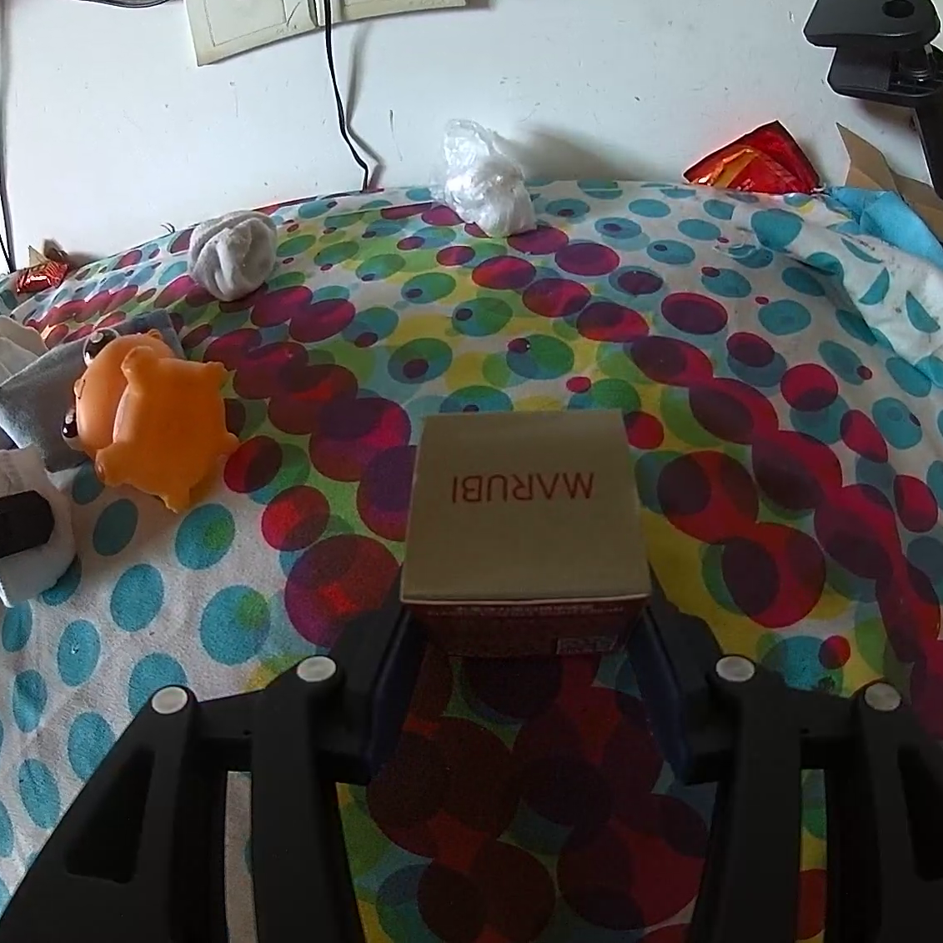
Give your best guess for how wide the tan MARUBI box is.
4.4 cm.
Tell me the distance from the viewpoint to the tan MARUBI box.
9.4 cm.
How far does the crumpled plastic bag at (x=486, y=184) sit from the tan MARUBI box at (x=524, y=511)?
19.1 cm.
